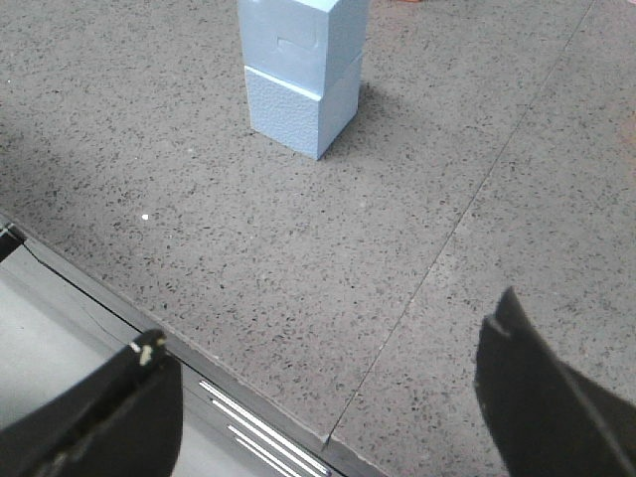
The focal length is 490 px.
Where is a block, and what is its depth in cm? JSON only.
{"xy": [299, 118], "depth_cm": 33.4}
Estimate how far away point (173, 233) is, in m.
0.32
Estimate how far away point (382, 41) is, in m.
0.44
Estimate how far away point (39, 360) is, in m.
1.13
